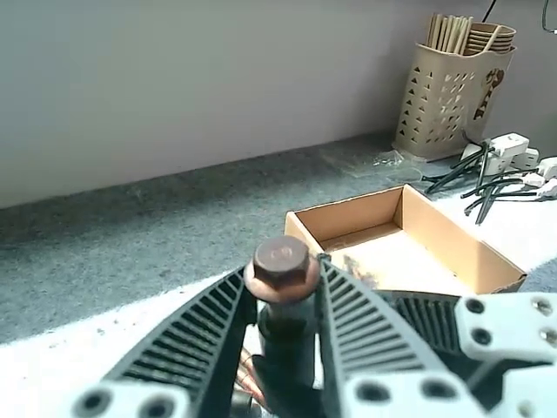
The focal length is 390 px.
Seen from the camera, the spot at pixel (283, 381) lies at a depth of 12.1 centimeters.
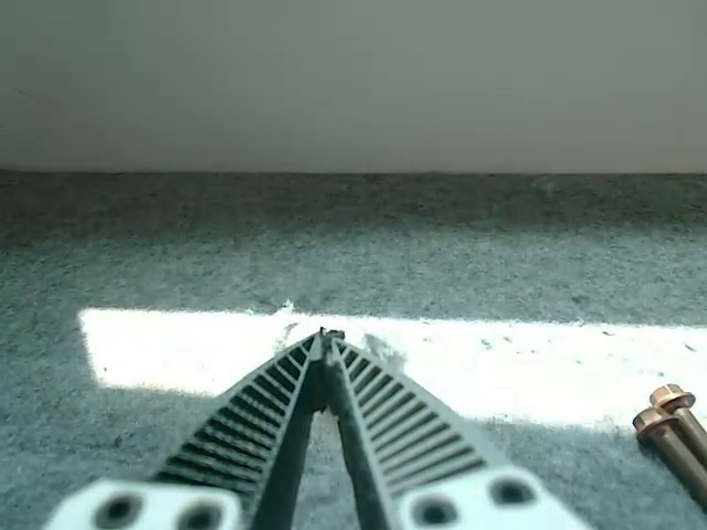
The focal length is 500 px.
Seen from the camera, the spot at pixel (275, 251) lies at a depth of 36.9 centimeters.
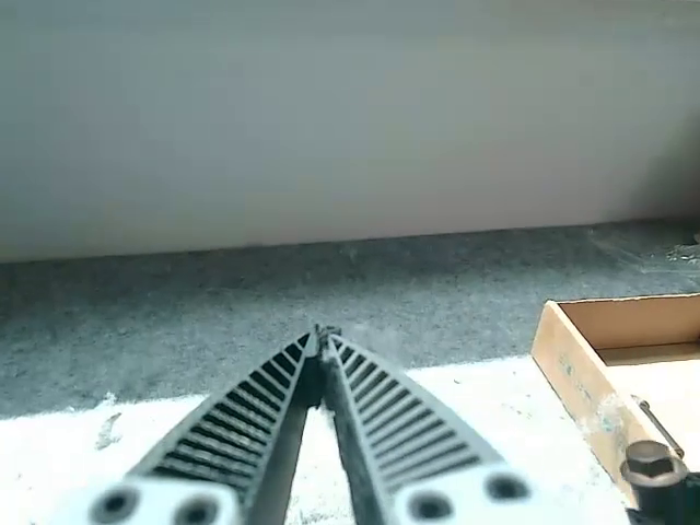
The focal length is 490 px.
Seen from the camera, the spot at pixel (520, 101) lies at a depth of 47.6 centimeters.
